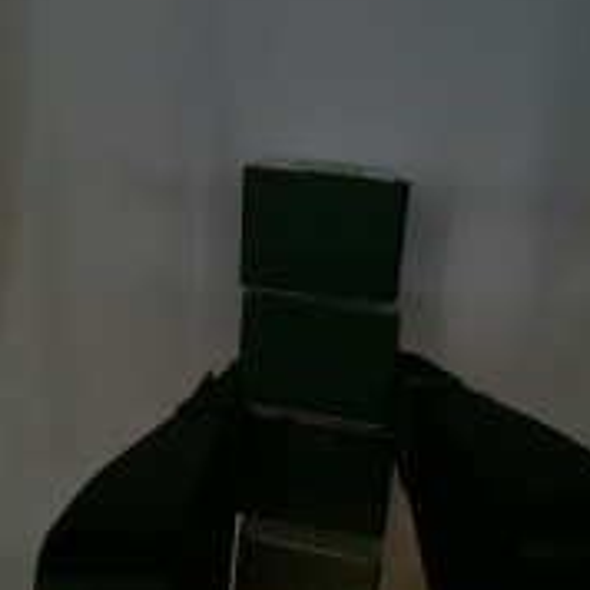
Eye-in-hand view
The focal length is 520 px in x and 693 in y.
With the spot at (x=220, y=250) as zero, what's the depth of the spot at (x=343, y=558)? -3.6 centimetres, approximately.
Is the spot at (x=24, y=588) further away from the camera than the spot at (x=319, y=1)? Yep
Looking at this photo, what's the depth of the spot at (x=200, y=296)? I'd estimate 15.9 centimetres.
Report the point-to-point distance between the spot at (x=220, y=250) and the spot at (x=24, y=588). Close to 12.1 centimetres.
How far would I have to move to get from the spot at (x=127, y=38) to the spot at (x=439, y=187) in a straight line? About 9.4 centimetres.
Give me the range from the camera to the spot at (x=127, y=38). Its depth is about 14.9 centimetres.
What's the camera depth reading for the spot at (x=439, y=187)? Around 14.6 centimetres.
